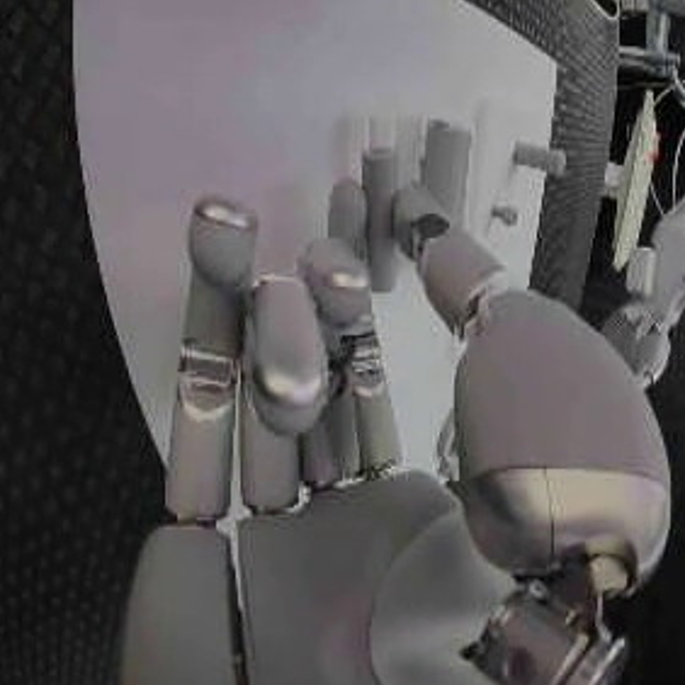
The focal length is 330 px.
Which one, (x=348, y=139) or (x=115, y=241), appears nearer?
(x=115, y=241)

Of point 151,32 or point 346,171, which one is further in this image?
point 346,171

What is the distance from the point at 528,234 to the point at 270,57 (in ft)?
1.000

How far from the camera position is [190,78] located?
9.8 centimetres

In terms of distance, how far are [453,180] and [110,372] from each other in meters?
0.174

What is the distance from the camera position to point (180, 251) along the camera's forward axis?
0.123 metres

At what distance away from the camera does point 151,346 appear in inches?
5.06

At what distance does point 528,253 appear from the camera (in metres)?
0.327

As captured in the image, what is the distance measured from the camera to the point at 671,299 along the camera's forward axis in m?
0.262

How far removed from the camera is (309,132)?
132 millimetres

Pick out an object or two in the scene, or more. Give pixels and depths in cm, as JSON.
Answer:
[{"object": "board", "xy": [193, 69], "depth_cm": 9.7}]

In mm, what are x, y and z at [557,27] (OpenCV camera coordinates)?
(215, -260, 224)

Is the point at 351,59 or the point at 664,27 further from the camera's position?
the point at 664,27

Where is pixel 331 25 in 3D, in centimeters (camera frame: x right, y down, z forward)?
(-0.9, -10.9, 11.7)

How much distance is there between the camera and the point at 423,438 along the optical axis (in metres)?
0.298

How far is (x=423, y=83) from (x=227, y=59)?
0.357 feet

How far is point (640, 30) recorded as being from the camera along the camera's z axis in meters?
0.910

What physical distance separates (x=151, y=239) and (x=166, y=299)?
0.021 meters
